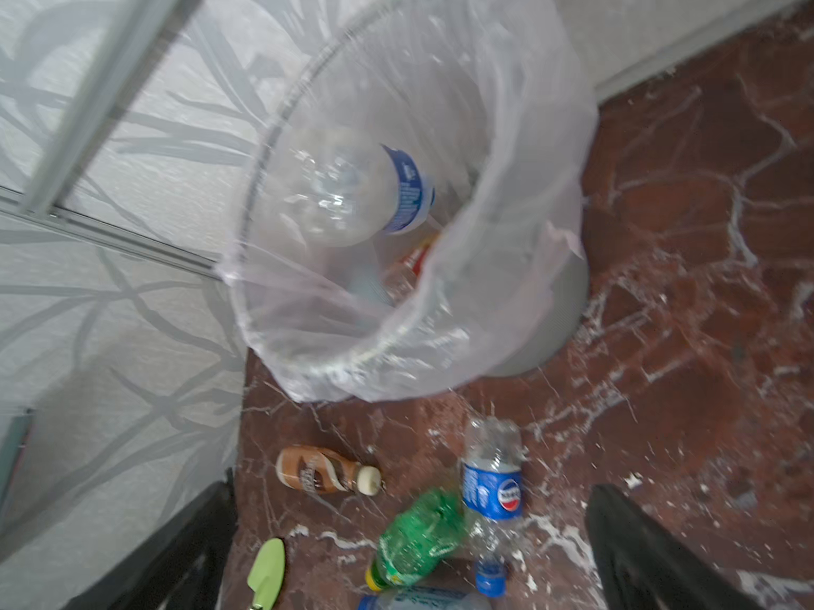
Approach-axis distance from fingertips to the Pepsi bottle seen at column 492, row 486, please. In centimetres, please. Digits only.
17.8
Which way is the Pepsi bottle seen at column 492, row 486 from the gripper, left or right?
right
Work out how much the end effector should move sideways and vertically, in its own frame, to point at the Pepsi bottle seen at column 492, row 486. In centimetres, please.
right: 9.0; down: 23.5
